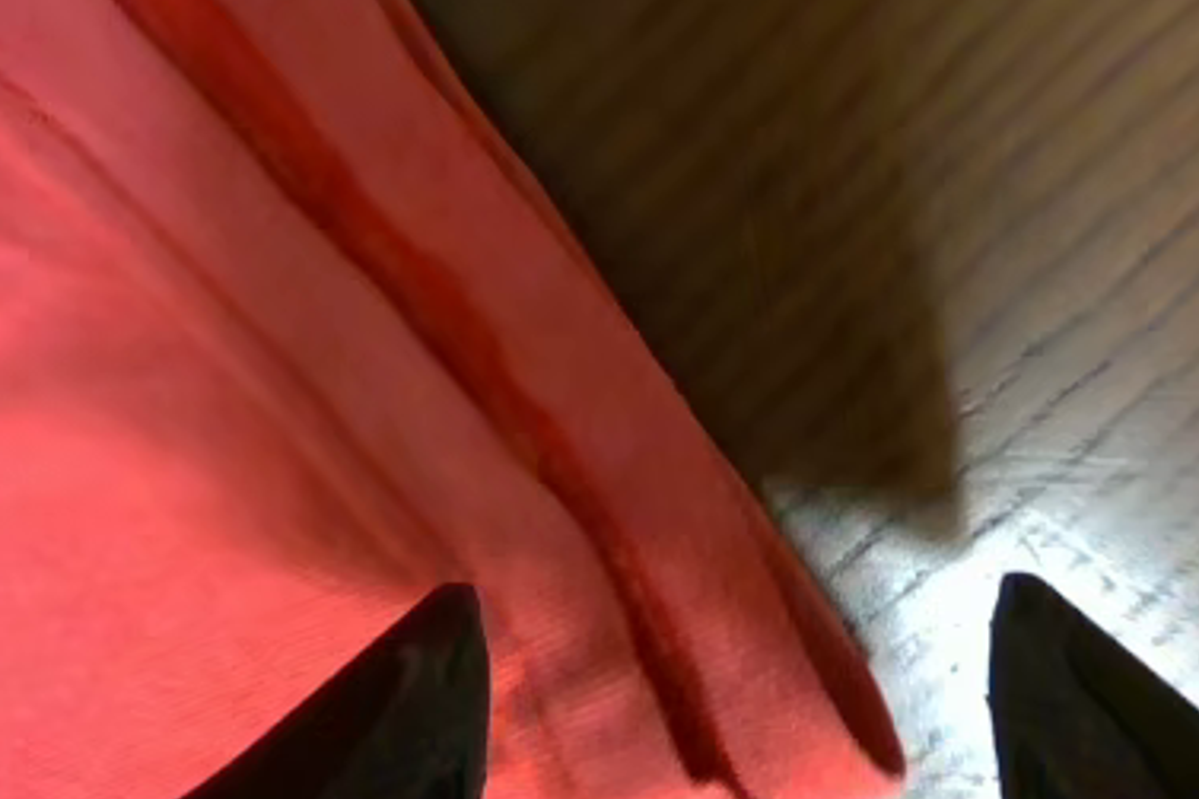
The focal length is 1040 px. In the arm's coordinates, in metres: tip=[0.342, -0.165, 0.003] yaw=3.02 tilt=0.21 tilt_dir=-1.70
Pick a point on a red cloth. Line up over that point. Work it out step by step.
Red cloth: at (192, 377)
Going straight down, the gripper lands at: (730, 608)
Offset right in the picture ≈ -0.054 m
Offset up in the picture ≈ 0.024 m
Picture right, in the arm's axes = (cos(yaw), sin(yaw)) = (cos(3.02), sin(3.02)) = (-0.993, 0.121)
Picture up, in the arm's axes = (-sin(yaw), cos(yaw)) = (-0.121, -0.993)
Move = offset right · picture right + offset up · picture up = -0.054 · (-0.993, 0.121) + 0.024 · (-0.121, -0.993) = (0.051, -0.030) m
Goal = tip + move = (0.342, -0.165) + (0.051, -0.030) = (0.393, -0.195) m
Length of the move = √(0.051² + (-0.030)²) = 0.059 m
Lined up before moving (within 0.02 m)? 0.059 ≥ 0.02, so no
